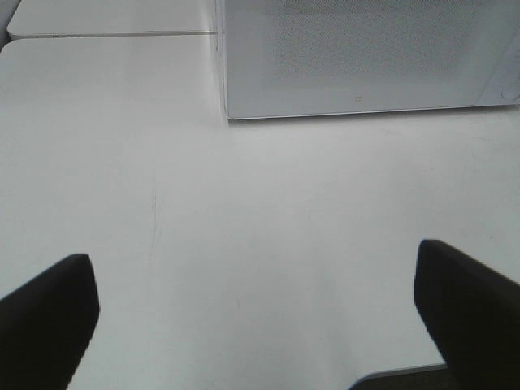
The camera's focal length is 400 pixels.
**Question:** Which way and how far, on each of its three axes, should the hand travel to reach the microwave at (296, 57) in metres? Leave out the unit. Positive means right and down and forward.
**Answer:** (+0.051, -0.037, +0.389)

